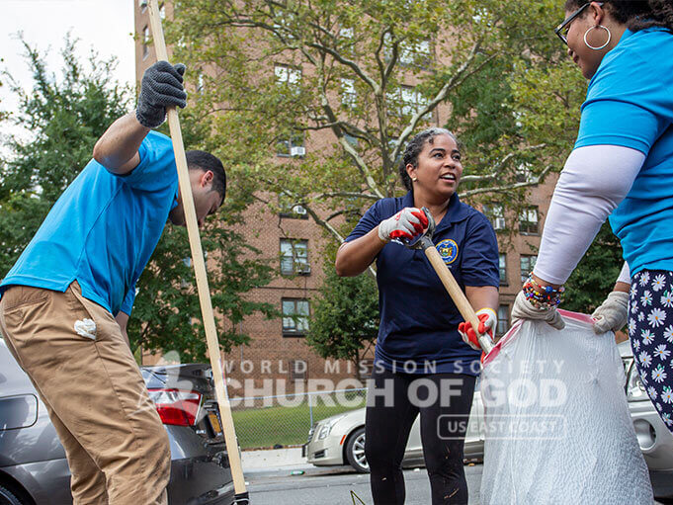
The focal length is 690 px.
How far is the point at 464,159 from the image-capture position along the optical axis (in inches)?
747

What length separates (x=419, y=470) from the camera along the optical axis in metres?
9.26

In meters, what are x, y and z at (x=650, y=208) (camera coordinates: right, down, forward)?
(0.90, -0.13, 1.95)

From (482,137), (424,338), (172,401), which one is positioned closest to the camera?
(424,338)

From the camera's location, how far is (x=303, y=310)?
31.7 metres

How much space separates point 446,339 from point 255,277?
1633 centimetres

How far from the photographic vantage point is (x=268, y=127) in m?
17.7

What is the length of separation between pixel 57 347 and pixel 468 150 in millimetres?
18768

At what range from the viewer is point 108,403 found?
7.67 feet

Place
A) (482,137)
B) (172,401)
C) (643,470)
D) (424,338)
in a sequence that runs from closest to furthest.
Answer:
1. (643,470)
2. (424,338)
3. (172,401)
4. (482,137)

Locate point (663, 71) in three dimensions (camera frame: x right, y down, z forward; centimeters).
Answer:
(90, -50, 188)

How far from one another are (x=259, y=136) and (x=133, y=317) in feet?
18.1

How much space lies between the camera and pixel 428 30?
1593cm

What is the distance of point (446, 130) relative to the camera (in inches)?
145

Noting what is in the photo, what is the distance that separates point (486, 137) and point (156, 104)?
1924 cm

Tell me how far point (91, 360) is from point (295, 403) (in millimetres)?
12708

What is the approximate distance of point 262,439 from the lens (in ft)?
47.6

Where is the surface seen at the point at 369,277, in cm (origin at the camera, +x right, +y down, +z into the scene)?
(114, 86, 2392)

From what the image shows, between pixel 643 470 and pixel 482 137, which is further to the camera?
pixel 482 137

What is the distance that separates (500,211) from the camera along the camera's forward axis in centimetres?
2007

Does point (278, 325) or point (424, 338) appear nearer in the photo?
point (424, 338)

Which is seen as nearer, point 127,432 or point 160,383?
point 127,432

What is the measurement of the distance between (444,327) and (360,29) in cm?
1445
